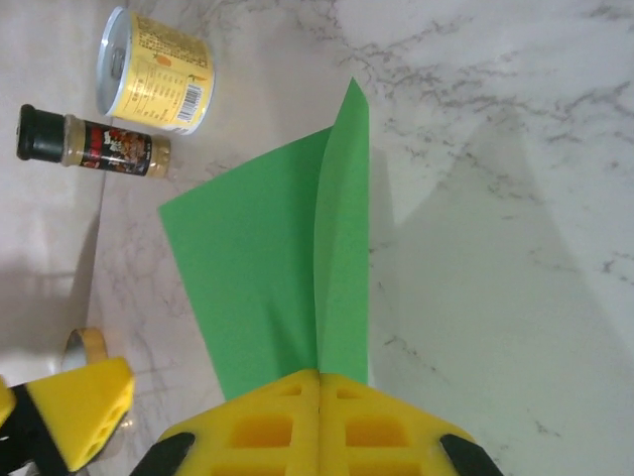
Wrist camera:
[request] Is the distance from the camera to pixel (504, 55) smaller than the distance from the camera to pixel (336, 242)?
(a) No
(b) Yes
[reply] a
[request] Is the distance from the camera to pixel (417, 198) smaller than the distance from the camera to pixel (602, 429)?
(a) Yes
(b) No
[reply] b
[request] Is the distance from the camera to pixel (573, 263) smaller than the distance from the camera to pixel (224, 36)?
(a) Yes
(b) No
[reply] a
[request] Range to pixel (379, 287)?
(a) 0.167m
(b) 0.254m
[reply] a
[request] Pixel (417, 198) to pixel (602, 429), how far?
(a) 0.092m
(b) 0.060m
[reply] a
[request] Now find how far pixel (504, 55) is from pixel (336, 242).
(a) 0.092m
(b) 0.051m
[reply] a
